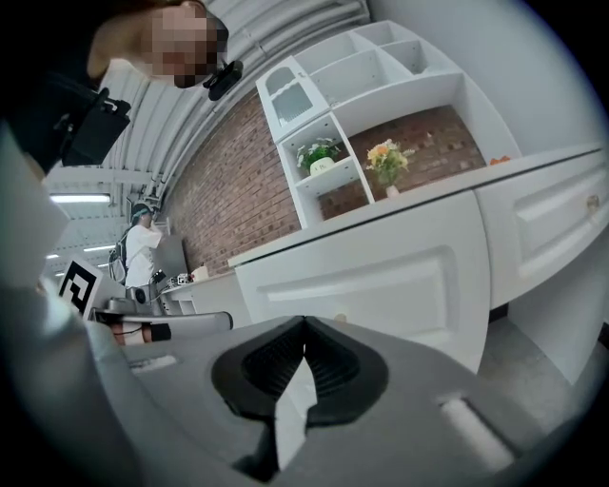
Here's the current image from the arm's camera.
At what distance from the camera does pixel <225, 349> appear?
5 centimetres

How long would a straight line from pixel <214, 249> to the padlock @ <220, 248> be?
I can't spot any padlock.

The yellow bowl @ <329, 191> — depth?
I'd need a view that shows the yellow bowl, and this one doesn't.

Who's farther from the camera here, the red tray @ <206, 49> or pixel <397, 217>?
I can't find the red tray in this picture.

Locate the brick wall and estimate the distance from the camera (cm).
<238, 190>, 117 centimetres

